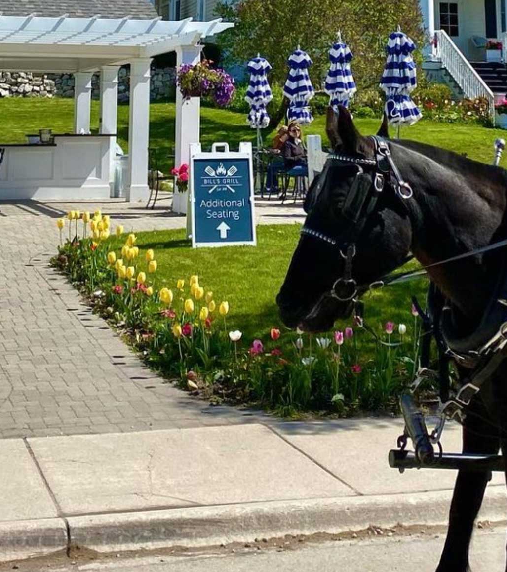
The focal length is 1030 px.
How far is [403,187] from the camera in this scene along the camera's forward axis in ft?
11.9

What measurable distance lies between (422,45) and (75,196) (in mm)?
12873

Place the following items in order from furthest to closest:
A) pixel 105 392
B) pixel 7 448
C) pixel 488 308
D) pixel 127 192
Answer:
pixel 127 192, pixel 105 392, pixel 7 448, pixel 488 308

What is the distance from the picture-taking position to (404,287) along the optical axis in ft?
35.5

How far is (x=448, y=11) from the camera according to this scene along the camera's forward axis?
35.7 metres

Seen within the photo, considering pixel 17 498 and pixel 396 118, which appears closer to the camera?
pixel 17 498

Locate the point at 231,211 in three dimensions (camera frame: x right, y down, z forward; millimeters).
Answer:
(-294, -1011, 13880)

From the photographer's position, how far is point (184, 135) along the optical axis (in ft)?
63.9

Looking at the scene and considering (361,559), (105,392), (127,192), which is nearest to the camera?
(361,559)

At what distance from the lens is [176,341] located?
8.88m

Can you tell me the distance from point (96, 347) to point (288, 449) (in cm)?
342

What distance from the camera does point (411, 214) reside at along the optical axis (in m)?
3.68

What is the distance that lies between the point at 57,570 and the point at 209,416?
8.91 ft

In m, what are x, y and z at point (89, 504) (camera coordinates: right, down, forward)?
(-0.89, 1.18, 5.71)

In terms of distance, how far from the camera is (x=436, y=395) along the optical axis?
26.5 ft

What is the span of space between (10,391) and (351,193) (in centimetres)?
522

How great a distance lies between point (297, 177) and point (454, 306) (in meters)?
16.2

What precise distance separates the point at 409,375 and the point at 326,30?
18.7m

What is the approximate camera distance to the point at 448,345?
3704 mm

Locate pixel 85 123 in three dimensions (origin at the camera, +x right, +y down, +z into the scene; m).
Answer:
(-3.96, -3.82, 23.81)

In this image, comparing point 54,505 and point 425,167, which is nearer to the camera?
point 425,167

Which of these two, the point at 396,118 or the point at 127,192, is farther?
the point at 127,192

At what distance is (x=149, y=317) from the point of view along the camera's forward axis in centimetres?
998
